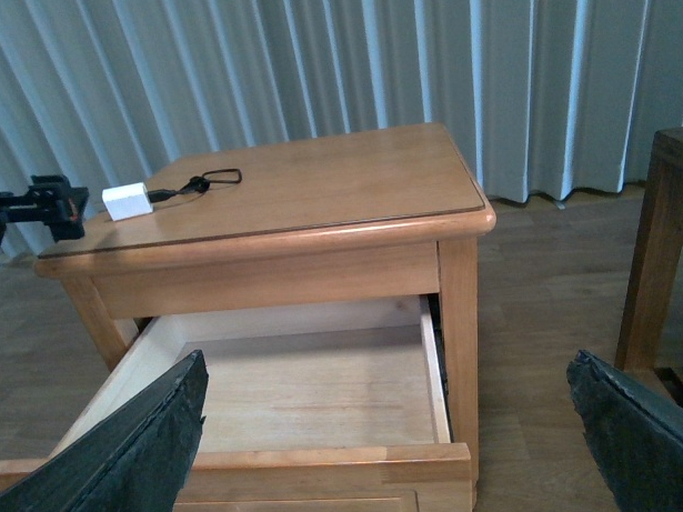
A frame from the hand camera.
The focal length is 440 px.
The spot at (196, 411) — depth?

Maybe 0.093 m.

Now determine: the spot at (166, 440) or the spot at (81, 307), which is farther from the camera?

I think the spot at (81, 307).

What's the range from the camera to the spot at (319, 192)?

It's 0.514 m away.

